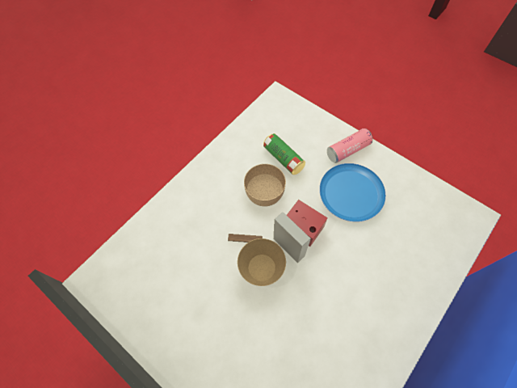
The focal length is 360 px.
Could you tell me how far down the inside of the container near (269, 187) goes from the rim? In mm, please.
47

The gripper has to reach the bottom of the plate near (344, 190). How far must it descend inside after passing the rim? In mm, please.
14

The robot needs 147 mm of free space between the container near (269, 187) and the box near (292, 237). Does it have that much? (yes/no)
no

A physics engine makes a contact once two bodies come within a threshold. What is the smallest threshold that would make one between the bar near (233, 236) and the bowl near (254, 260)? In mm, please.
29

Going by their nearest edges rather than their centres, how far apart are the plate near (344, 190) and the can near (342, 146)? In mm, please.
7

